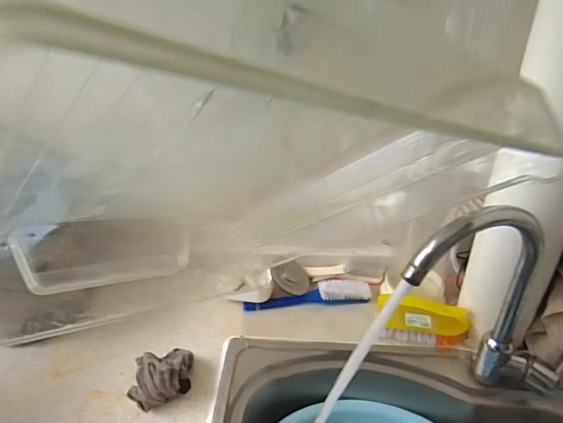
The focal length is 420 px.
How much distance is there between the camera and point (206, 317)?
75.2 cm

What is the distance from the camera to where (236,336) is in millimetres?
708

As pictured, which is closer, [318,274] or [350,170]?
[350,170]

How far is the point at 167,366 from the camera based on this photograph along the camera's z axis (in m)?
0.587

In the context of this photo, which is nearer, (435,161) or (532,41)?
(435,161)

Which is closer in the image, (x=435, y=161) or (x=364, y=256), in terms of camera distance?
(x=435, y=161)

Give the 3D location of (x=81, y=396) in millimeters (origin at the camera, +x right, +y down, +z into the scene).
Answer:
(-306, 282, 622)

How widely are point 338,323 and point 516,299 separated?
280 millimetres

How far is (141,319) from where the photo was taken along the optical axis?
751 mm

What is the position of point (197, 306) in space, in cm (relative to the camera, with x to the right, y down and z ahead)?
(-16.0, 18.0, 78.1)

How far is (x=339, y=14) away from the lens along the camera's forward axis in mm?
593

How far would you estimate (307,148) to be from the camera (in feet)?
2.296

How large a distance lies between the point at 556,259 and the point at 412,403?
29.7cm

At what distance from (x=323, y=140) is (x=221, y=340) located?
37.5 centimetres

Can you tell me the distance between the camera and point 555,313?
0.625 m

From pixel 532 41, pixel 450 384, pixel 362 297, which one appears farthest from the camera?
pixel 362 297

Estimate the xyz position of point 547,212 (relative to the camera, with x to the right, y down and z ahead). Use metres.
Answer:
(0.345, 0.001, 0.564)

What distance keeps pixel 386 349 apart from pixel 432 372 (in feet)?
0.244

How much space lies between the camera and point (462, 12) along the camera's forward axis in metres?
0.527

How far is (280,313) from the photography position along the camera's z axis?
76.0cm

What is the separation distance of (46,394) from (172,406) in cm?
20.2

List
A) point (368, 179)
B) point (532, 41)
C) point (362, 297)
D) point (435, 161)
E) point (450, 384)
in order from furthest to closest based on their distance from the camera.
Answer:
point (362, 297) > point (450, 384) > point (532, 41) > point (368, 179) > point (435, 161)

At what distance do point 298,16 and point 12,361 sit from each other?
0.720m
